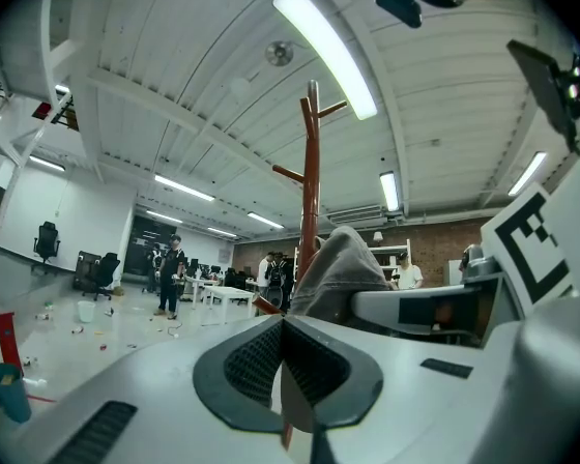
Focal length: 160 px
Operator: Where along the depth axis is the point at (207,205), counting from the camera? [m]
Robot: about 3.744 metres
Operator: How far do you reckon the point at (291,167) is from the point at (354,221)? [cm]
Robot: about 203.0 centimetres
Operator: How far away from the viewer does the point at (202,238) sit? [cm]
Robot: about 427.1 centimetres
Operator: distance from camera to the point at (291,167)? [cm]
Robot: about 242.7 centimetres
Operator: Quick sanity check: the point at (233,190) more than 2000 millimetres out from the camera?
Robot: yes
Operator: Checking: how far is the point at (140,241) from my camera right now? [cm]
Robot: about 355.5 centimetres
